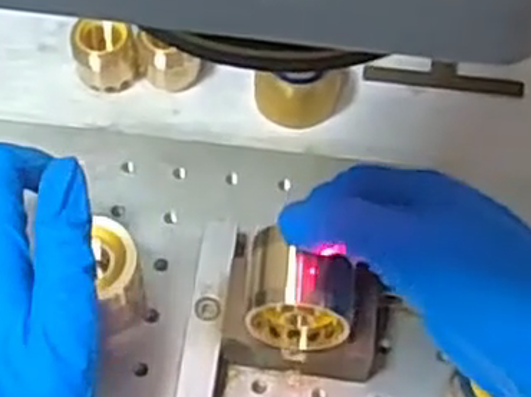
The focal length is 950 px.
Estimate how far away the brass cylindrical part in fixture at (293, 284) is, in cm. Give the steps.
Edge pixels: (276, 227), (276, 350)
Physical span ≈ 4.7 cm
Span in the image = 350 - 227 = 123 px
Depth = focal length · physical span / span in the image = 950 · 4.7 / 123 = 36.3 cm
